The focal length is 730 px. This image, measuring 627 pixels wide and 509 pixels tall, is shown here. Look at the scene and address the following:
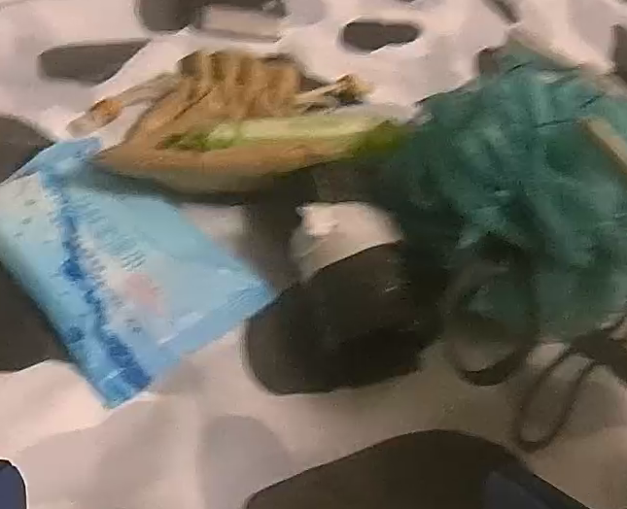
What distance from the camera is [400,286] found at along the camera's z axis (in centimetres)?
26.4

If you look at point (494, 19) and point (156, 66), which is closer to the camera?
point (156, 66)

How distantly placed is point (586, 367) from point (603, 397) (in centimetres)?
1.6

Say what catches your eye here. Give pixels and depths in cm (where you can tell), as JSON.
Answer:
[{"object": "light blue wipes pack", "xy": [105, 258], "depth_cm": 26.5}, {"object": "teal mesh bath pouf", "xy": [542, 180]}]

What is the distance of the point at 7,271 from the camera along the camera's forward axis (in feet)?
0.879

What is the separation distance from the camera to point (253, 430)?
0.243m

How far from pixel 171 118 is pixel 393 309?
153 mm

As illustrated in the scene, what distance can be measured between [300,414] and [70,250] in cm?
10.6

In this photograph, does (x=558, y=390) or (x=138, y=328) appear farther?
(x=558, y=390)

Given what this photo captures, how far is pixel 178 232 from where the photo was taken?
286 millimetres

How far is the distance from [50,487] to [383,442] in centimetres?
11.6

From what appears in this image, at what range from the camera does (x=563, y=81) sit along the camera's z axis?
0.270 metres

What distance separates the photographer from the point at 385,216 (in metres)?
0.281

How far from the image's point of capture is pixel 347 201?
0.284 meters

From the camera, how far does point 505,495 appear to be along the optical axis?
13.2 cm

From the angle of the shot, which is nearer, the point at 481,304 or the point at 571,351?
the point at 481,304

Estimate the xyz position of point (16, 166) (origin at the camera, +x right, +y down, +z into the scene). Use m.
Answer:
(-0.133, -0.041, 0.306)

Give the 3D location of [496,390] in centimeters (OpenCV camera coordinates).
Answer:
(7.3, 5.3, 27.7)
